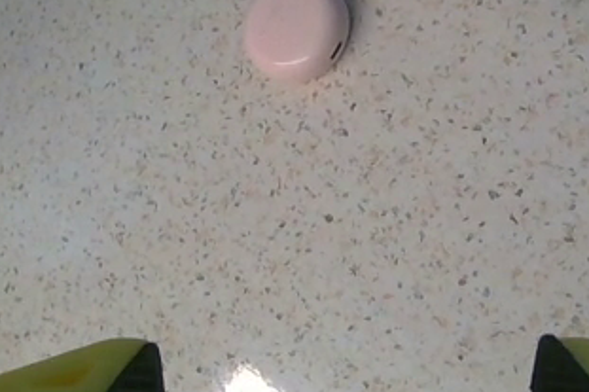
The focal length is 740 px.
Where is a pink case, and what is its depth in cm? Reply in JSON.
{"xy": [296, 27], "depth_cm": 31.6}
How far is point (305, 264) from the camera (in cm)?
31.2
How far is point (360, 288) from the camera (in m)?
0.30
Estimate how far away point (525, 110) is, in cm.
28.1
